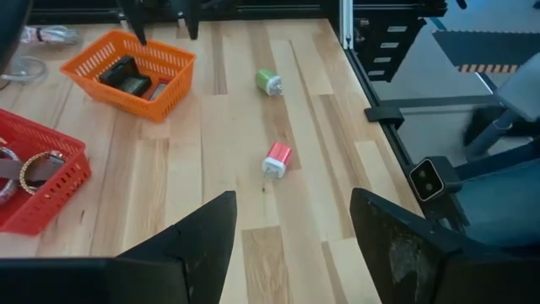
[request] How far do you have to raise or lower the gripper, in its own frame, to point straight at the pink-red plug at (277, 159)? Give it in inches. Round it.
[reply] Down 3 in
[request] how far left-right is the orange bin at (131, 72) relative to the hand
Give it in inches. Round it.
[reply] Left 9 in
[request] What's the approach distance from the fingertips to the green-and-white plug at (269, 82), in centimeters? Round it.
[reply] 34 cm
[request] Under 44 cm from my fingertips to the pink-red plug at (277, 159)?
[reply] Yes
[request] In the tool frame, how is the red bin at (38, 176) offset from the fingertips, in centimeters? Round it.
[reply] Left 28 cm, down 8 cm, forward 19 cm
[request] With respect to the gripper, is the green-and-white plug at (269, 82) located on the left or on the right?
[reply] Left
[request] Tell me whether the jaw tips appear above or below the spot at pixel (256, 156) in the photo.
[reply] Below
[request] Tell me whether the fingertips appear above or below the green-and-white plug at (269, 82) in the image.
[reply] Below
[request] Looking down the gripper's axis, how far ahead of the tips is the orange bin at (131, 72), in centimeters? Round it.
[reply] 35 cm
